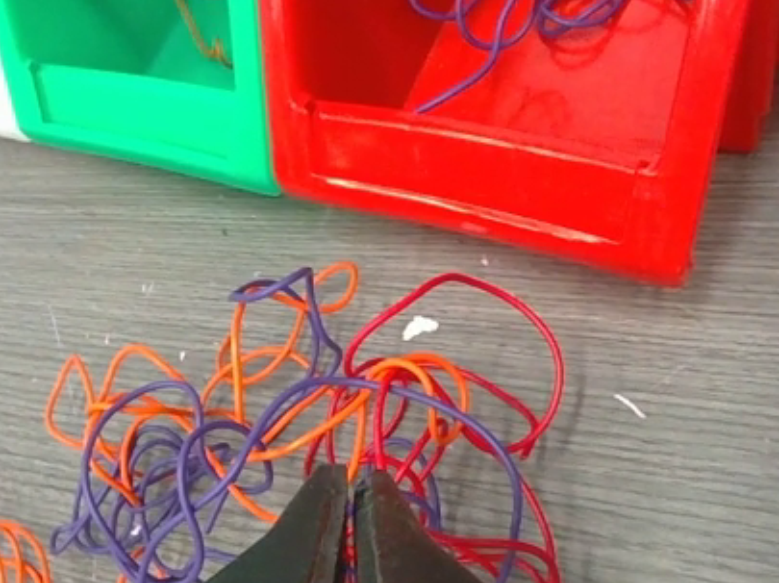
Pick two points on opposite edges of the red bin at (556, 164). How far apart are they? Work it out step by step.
Physical size ≈ 12.6 cm
Edge pixels: (268, 100), (768, 100)
Apparent size = 768 - 268 = 500 px
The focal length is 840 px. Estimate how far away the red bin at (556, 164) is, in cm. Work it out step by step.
Depth = focal length · physical size / apparent size = 840 · 12.6 / 500 = 21.2 cm
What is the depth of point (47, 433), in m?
0.29
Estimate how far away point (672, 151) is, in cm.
17.6
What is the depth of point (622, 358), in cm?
21.8
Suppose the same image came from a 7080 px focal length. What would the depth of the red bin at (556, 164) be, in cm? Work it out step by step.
Depth = focal length · physical size / apparent size = 7080 · 12.6 / 500 = 178.4 cm
